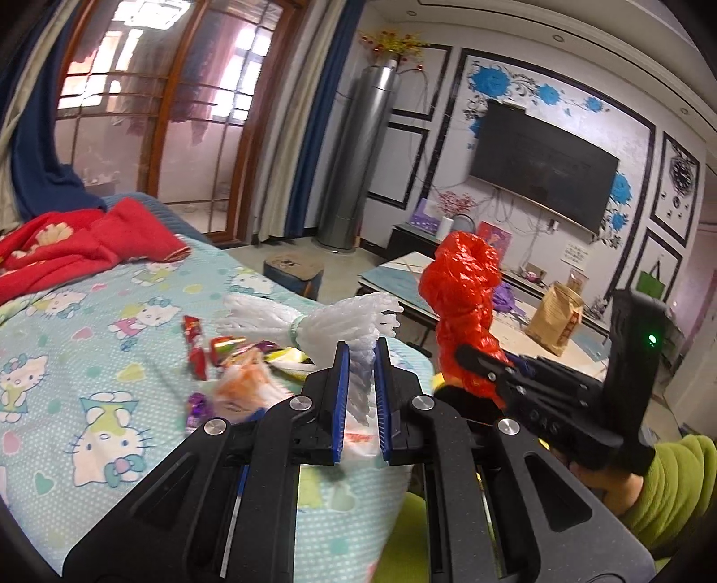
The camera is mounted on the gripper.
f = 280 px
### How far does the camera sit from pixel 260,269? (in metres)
1.84 m

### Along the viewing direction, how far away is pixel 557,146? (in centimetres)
159 cm

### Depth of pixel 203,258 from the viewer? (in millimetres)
526 mm

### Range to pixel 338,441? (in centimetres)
7 cm

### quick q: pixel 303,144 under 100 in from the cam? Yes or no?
yes

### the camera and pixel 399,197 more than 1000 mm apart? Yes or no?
yes

